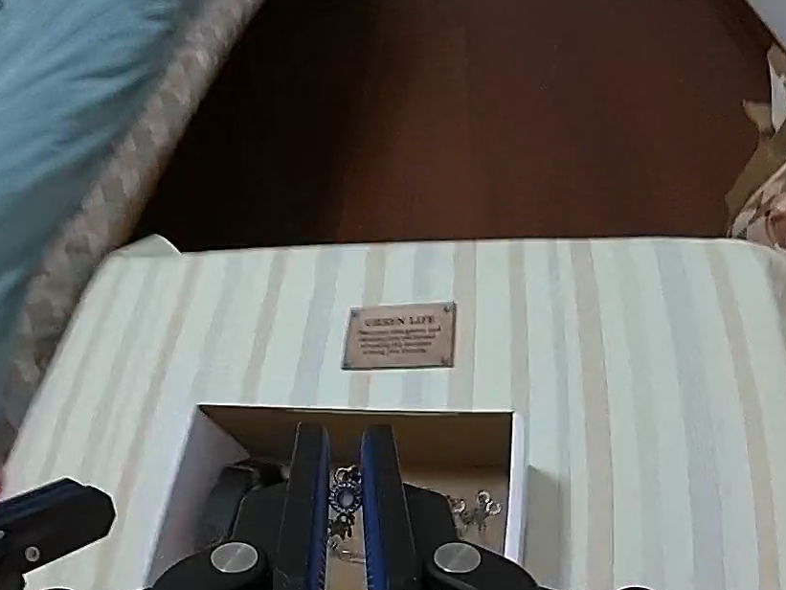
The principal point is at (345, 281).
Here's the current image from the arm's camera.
quick one: x, y, z of the brown plaque from the camera in centimetres? axes x right, y down, z forward.
Answer:
2.9, 3.2, 39.4
